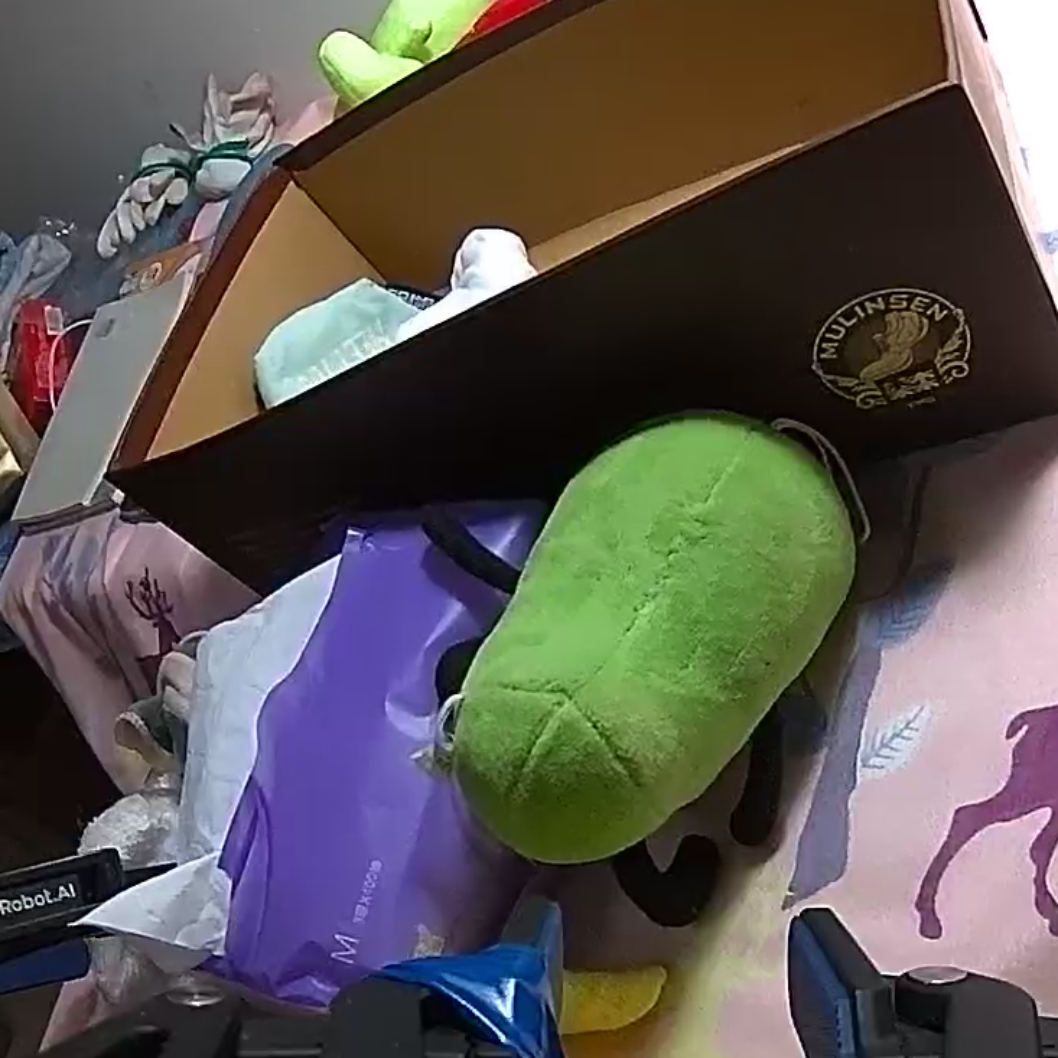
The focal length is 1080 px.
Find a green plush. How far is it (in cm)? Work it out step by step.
Position in the image: (687, 573)
Edge pixels: (524, 569), (767, 711)
Span in the image = √((767 - 524)² + (711 - 569)²) = 281 px
Physical span ≈ 6.5 cm
Distance from the camera = focal length · physical span / span in the image = 1080 · 6.5 / 281 = 25.0 cm
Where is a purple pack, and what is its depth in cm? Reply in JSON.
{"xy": [360, 859], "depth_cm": 24.8}
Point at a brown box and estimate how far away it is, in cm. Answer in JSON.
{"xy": [800, 175], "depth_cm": 22.8}
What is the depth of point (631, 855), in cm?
25.9
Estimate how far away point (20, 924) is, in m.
0.239
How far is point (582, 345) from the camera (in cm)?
26.8
